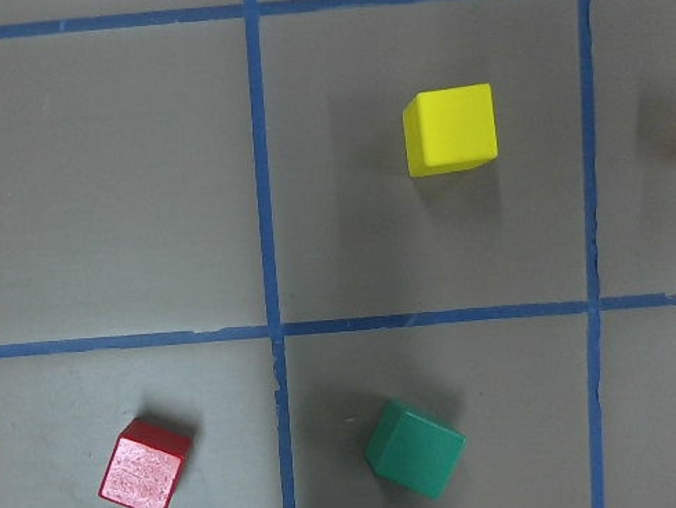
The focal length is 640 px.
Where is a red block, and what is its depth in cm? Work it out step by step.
Position in the image: (145, 467)
Endpoints: (131, 507), (159, 427)
Apparent size = sqrt((159 - 131)**2 + (507 - 427)**2) = 85 px
True size ~ 6.2 cm
Distance = focal length * true size / apparent size = 640 * 6.2 / 85 = 46.7 cm
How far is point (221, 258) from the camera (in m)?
0.488
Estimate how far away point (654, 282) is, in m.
0.485
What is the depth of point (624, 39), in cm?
47.0
